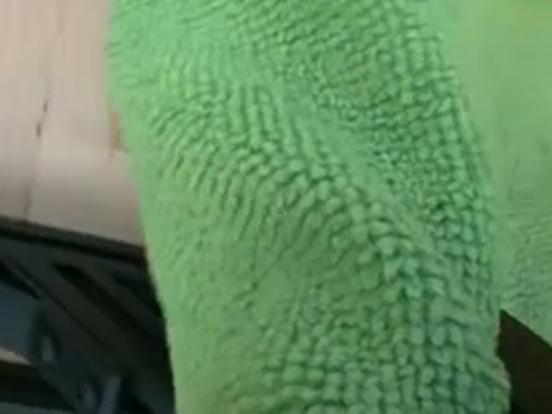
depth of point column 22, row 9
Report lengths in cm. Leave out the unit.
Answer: 20.2
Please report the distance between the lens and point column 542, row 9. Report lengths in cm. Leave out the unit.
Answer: 19.9
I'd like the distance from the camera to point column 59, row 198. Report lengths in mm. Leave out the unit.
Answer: 227
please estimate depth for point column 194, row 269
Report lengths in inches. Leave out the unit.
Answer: 3.5
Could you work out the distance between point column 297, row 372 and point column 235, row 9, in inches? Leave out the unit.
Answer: 2.1
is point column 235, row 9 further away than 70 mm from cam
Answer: yep
